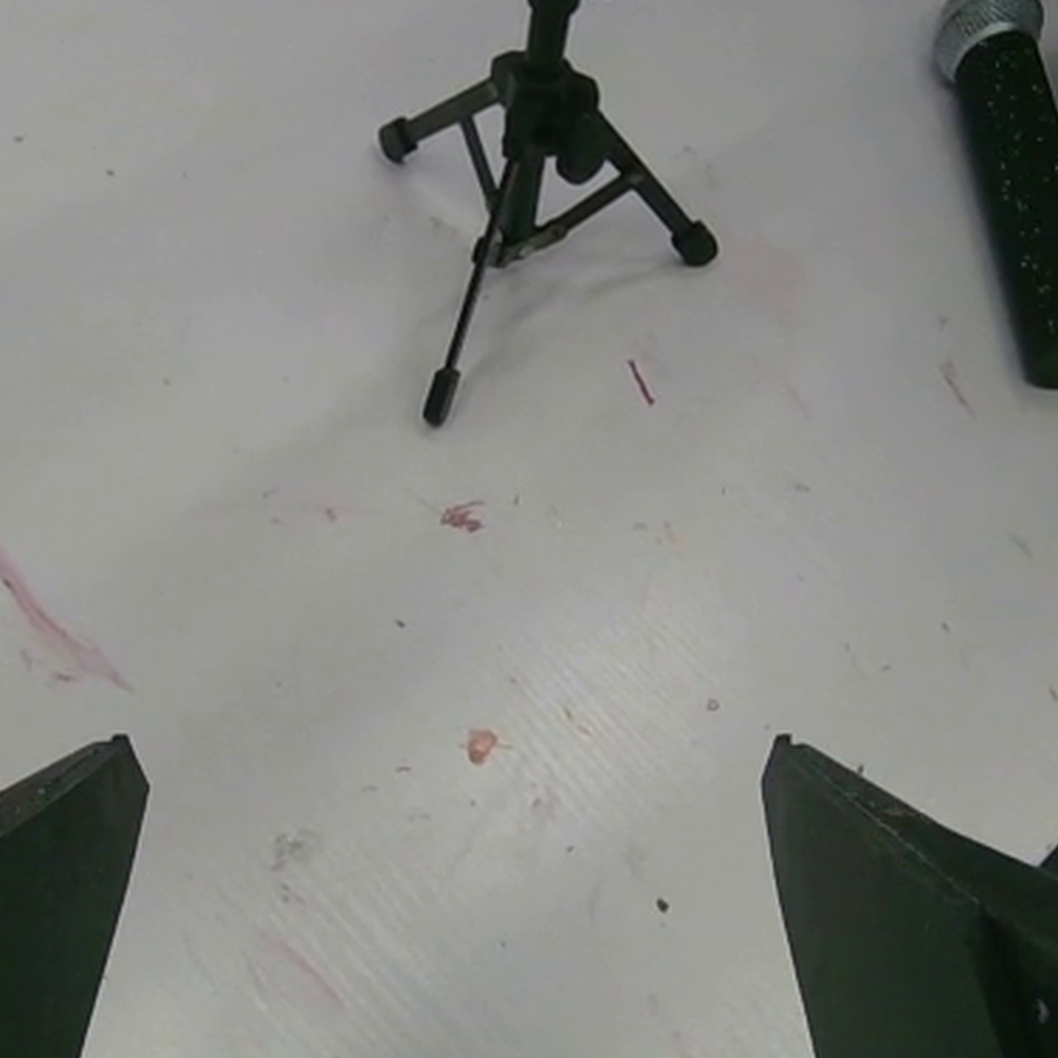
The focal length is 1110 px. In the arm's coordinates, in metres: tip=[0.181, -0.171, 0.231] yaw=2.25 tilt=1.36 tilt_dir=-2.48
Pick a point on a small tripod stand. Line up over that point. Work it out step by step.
Small tripod stand: pixel (557, 125)
Where the gripper would land: (407, 1023)
Offset right in the image: about 0.039 m
Offset up in the image: about 0.295 m
Image right, in the arm's axes = (cos(yaw), sin(yaw)) = (cos(2.25), sin(2.25)) = (-0.628, 0.778)
Image up, in the arm's axes = (-sin(yaw), cos(yaw)) = (-0.778, -0.628)
Move = offset right * image right + offset up * image up = 0.039 * (-0.628, 0.778) + 0.295 * (-0.778, -0.628) = (-0.254, -0.155) m
New position = tip + move = (0.181, -0.171) + (-0.254, -0.155) = (-0.073, -0.326) m
Distance to move = sqrt((-0.254)^2 + (-0.155)^2) = 0.298 m
Lined up before the move (within 0.02 m)? 0.298 >= 0.02, so no
